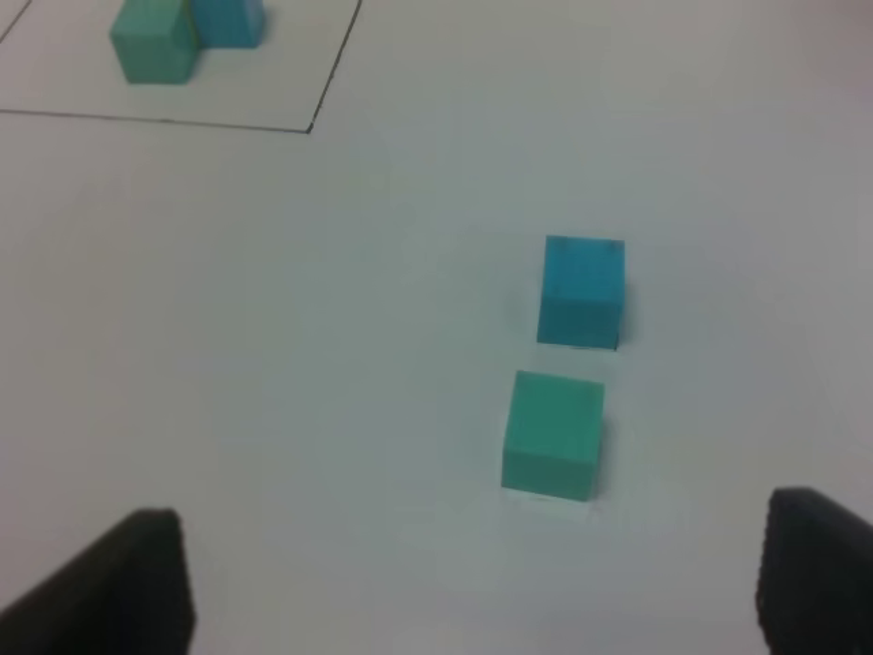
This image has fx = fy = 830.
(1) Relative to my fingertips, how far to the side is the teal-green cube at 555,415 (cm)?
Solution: Right by 5.5 cm.
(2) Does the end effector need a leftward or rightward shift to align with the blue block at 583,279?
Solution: Right.
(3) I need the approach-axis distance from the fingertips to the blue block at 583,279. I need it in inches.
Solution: 11.2 in.
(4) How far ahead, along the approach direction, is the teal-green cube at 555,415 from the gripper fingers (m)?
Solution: 0.220 m.
